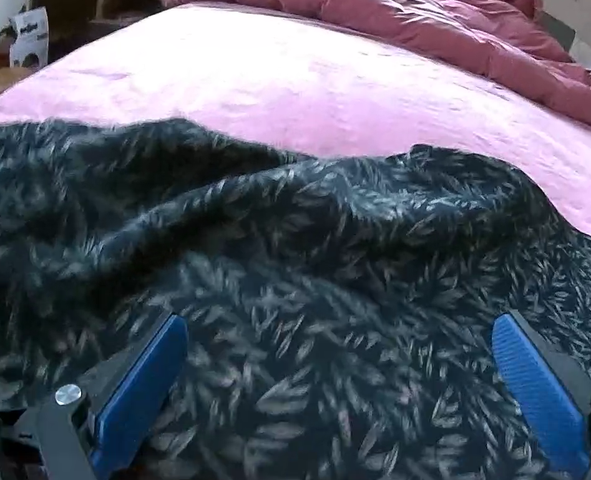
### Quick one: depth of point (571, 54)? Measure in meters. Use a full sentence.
Point (571, 54) sits 1.625 meters from the camera.

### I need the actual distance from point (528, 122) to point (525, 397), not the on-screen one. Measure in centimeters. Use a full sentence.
The real-world distance between point (528, 122) and point (525, 397) is approximately 79.1 centimeters.

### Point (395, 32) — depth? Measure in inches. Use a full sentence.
Along the camera's viewing axis, point (395, 32) is 37.6 inches out.

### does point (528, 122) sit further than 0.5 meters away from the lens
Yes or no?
Yes

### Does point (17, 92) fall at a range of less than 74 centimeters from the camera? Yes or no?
Yes

